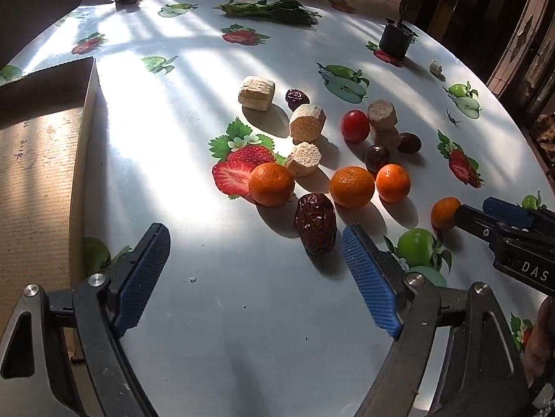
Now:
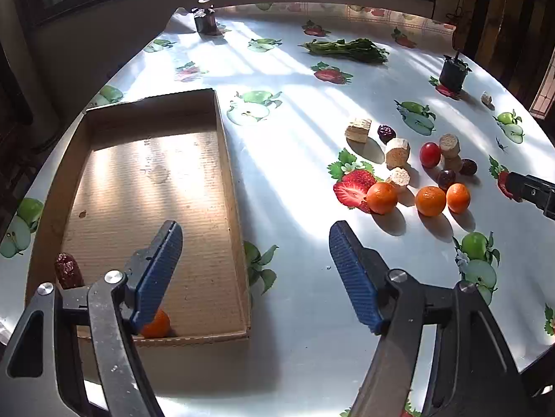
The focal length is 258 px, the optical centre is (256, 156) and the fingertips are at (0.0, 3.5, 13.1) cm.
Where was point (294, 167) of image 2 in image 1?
[168, 144]
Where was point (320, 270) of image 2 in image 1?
[181, 282]
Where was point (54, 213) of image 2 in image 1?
out of view
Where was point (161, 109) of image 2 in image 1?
[44, 85]
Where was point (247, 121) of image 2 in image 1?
[129, 91]
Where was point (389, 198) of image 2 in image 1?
[280, 185]
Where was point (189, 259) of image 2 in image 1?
[41, 259]
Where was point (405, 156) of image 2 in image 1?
[317, 127]
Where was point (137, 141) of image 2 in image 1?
[19, 123]
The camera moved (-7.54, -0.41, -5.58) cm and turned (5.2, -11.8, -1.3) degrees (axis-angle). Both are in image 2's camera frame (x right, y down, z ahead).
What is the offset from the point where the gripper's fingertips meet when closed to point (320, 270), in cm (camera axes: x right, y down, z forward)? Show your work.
Match in image 1: (181, 282)
Lens distortion: too large to triangulate
Depth by eye ≈ 20.2 cm
Right of the camera ≈ 5.5 cm
Down from the camera ≈ 9.9 cm
From the fingertips = (right, down, depth) - fingertips = (5.5, 9.9, 20.2) - (0.0, 3.5, 13.1) = (5.5, 6.4, 7.1) cm
Between the fingers? no
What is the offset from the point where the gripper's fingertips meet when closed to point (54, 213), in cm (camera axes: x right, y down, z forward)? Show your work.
Match in image 1: out of view, so can't triangulate
Depth by eye ≈ 21.3 cm
Right of the camera ≈ -22.3 cm
Down from the camera ≈ 6.3 cm
From the fingertips = (right, down, depth) - fingertips = (-22.3, 6.3, 21.3) - (0.0, 3.5, 13.1) = (-22.3, 2.8, 8.2) cm
Between the fingers? no
